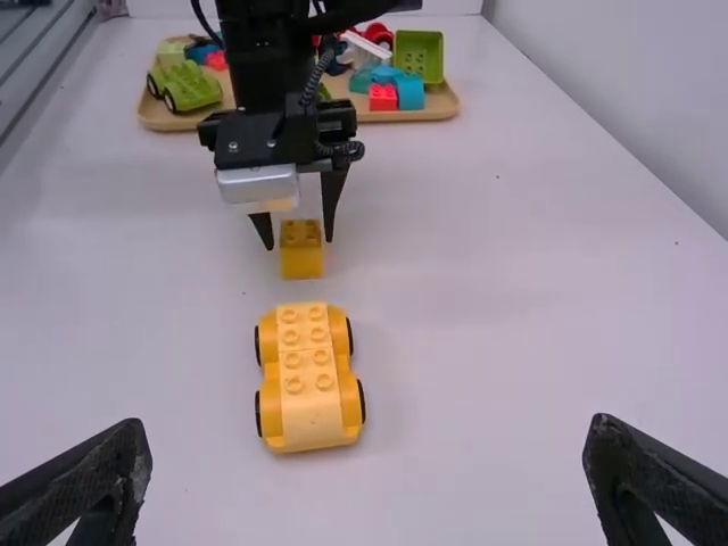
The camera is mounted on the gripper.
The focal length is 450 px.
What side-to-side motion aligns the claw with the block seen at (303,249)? Around 4.9 cm to the left.
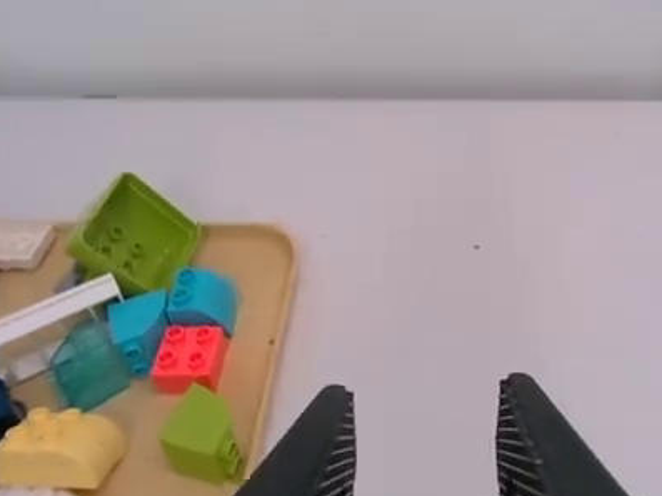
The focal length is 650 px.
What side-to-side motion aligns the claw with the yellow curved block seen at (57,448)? Around 17.1 cm to the left.
